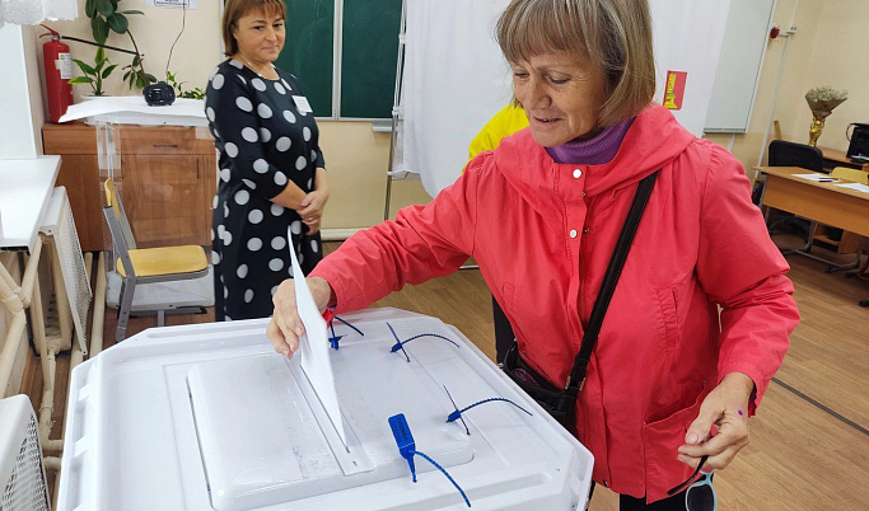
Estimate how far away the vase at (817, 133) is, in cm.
513.3
